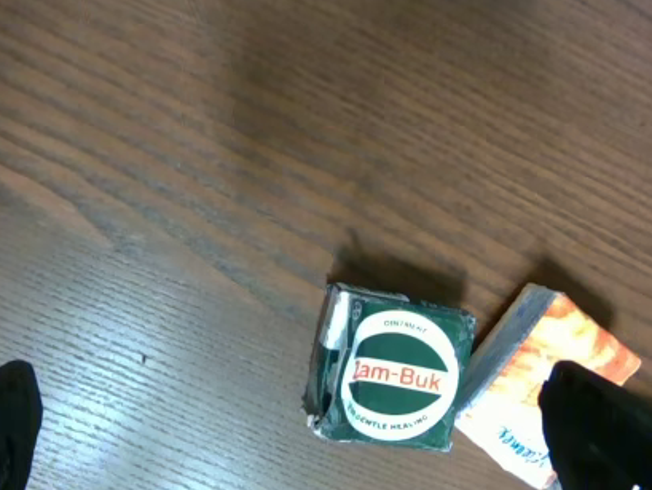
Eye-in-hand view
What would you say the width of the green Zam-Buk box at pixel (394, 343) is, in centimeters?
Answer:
I'd put it at 6.2 centimetres.
